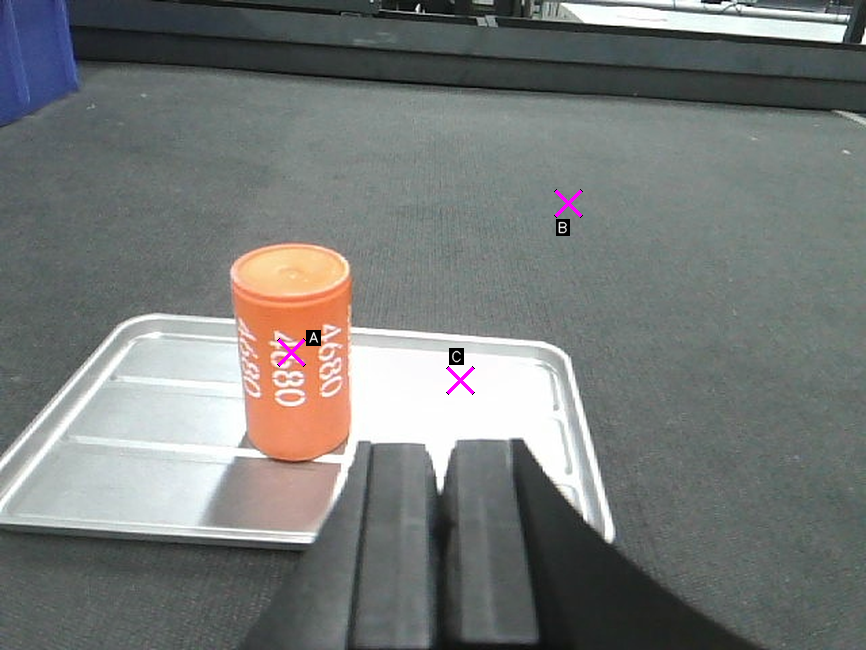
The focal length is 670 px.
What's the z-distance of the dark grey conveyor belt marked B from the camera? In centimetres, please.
~57.1 cm
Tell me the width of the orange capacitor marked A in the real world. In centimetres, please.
~4.4 cm
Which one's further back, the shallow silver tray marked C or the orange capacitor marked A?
the shallow silver tray
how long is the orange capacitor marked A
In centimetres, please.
~8.9 cm
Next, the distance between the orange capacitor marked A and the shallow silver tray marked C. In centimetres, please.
~11.0 cm
